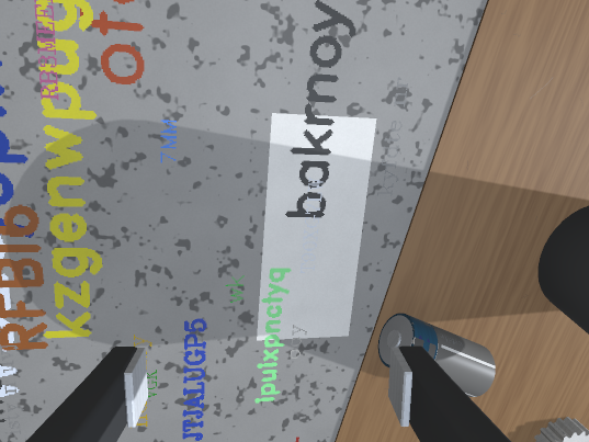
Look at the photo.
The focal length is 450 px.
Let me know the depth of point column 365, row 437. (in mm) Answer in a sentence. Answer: The range from the camera to point column 365, row 437 is 250 millimeters.
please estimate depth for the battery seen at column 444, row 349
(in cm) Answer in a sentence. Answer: The estimated depth of the battery seen at column 444, row 349 from the camera is 21.3 centimeters.
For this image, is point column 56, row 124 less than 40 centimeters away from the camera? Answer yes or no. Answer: Yes
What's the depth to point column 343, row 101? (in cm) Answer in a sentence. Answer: The distance between the lens and point column 343, row 101 is 19.0 centimeters.
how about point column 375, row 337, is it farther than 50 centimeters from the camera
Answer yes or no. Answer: No
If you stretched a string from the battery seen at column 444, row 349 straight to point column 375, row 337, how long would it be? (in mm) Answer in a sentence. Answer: A straight line from the battery seen at column 444, row 349 to point column 375, row 337 would be 33 millimeters long.
